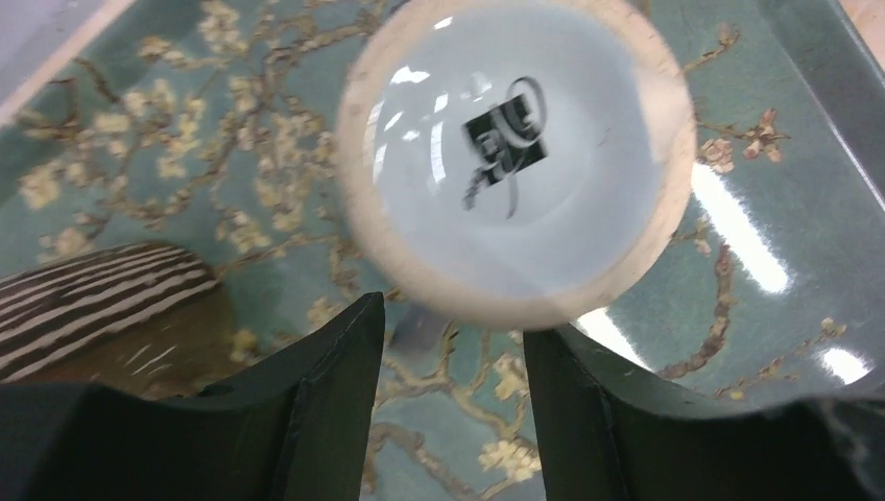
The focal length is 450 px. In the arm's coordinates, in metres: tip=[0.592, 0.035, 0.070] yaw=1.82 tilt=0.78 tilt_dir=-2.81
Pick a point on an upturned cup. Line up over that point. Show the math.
Upturned cup: pixel (516, 157)
Spot straight below the gripper: (457, 290)
Gap right in the picture ≈ 0.018 m
Gap up in the picture ≈ 0.043 m
Picture right, in the arm's axes = (cos(yaw), sin(yaw)) = (cos(1.82), sin(1.82)) = (-0.247, 0.969)
Picture up, in the arm's axes = (-sin(yaw), cos(yaw)) = (-0.969, -0.247)
Move = gap right × picture right + gap up × picture up = 0.018 × (-0.247, 0.969) + 0.043 × (-0.969, -0.247) = (-0.046, 0.007) m
New position = tip + move = (0.592, 0.035) + (-0.046, 0.007) = (0.546, 0.042) m
Distance to move = √((-0.046)² + 0.007²) = 0.047 m
Lined up before the move (within 0.02 m)? 0.047 ≥ 0.02, so no
